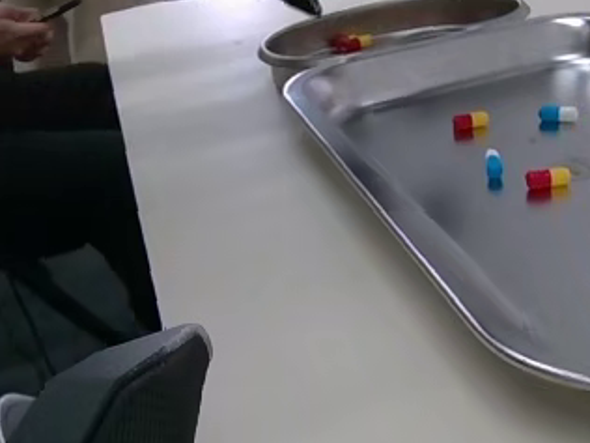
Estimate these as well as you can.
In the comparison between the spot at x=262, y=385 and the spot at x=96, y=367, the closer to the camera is the spot at x=96, y=367.
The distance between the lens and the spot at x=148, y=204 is 362 mm.
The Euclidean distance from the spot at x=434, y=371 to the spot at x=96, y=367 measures 145 mm.
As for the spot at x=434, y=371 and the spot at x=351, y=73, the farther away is the spot at x=351, y=73.
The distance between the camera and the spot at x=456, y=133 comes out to 364 mm.
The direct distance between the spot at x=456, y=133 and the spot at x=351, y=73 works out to 78 mm.
